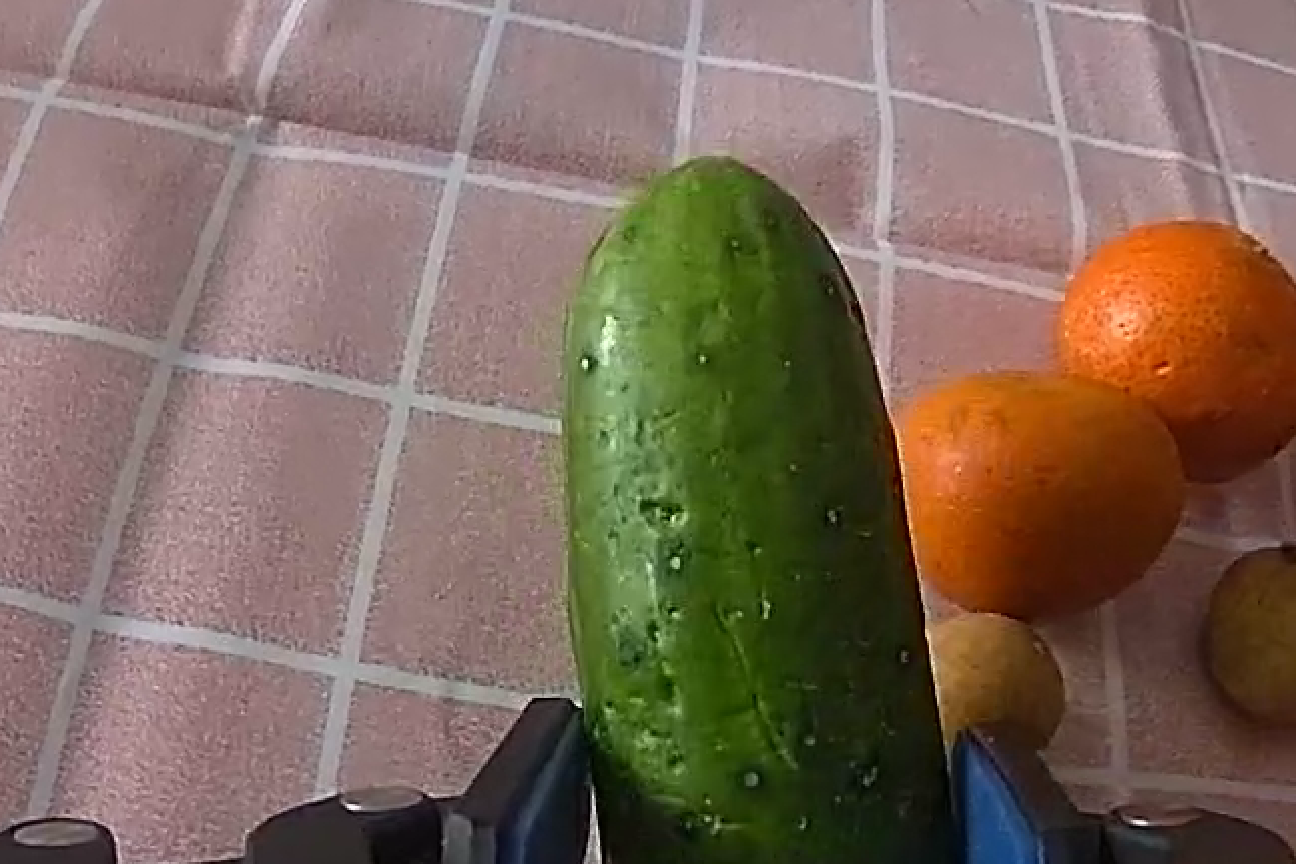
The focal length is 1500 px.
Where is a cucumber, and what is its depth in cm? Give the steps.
Position in the image: (737, 538)
Opposite edges: (583, 698), (924, 643)
Span in pixels = sqrt((924 - 583)^2 + (698 - 643)^2) = 345 px
True span: about 3.1 cm
Depth = focal length * true span / span in pixels = 1500 * 3.1 / 345 = 13.5 cm
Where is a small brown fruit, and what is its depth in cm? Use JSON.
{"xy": [1282, 638], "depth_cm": 22.2}
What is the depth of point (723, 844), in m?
0.12
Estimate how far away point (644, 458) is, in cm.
13.2
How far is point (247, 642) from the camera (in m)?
0.20
